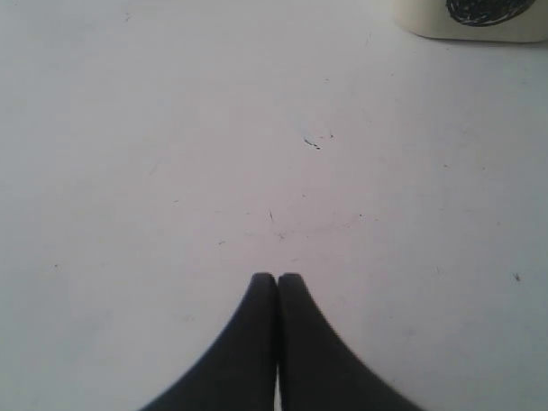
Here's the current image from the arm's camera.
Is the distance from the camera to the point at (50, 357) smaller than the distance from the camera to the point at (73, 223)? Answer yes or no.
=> yes
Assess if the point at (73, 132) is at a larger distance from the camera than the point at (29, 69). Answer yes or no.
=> no
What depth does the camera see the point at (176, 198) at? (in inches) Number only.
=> 11.2
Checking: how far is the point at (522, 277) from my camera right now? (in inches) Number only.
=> 9.5
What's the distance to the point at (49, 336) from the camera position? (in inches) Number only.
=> 9.0
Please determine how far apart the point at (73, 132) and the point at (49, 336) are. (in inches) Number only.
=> 6.4
